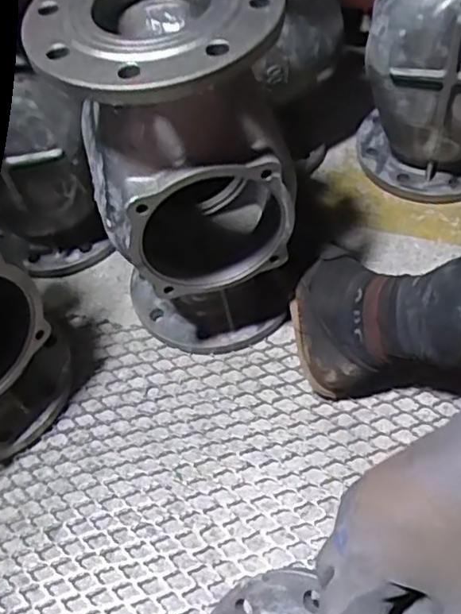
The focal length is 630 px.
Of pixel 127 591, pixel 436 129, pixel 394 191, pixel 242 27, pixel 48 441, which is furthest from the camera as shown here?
pixel 394 191

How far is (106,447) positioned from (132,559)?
5.09 inches

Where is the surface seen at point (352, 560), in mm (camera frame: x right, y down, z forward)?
(56, 116, 278)

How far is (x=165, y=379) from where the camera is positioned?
0.744m

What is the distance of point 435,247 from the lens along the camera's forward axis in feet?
2.729

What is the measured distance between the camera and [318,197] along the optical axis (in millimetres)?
874

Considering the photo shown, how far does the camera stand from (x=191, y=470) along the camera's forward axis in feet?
2.205

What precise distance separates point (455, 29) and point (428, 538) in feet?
1.930

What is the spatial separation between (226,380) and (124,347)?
139 millimetres

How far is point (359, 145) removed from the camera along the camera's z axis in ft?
3.077

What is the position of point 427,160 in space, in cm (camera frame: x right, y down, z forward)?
(27.2, -20.3, 86.6)

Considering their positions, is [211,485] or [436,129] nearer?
[211,485]

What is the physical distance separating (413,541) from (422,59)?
591 millimetres

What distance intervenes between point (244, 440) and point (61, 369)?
234 mm

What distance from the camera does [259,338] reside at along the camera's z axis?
757mm

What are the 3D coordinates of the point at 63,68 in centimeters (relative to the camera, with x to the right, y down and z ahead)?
(-12.4, -17.7, 48.2)

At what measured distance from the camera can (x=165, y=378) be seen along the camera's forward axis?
0.744 m

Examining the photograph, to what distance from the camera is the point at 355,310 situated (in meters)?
0.642

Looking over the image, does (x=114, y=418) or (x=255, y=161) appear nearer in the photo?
(x=255, y=161)

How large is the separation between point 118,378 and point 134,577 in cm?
23.4

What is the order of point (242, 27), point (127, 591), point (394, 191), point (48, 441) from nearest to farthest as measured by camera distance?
point (242, 27) < point (127, 591) < point (48, 441) < point (394, 191)

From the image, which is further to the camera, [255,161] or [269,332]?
[269,332]

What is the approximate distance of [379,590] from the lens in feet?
0.895
